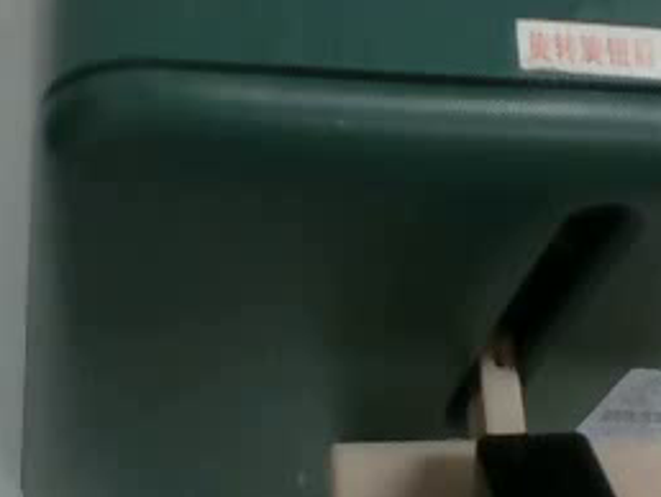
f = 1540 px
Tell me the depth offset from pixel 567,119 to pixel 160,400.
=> Roughly 6.1 centimetres.
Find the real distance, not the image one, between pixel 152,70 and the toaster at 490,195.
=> Roughly 4.2 centimetres.
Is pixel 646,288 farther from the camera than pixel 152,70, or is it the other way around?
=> Pixel 646,288.
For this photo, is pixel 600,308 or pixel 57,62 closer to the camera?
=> Pixel 57,62.
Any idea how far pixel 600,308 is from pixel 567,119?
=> Roughly 4.2 centimetres.
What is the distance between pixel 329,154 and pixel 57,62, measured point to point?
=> Roughly 3.2 centimetres.
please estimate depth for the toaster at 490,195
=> Roughly 18.1 centimetres.
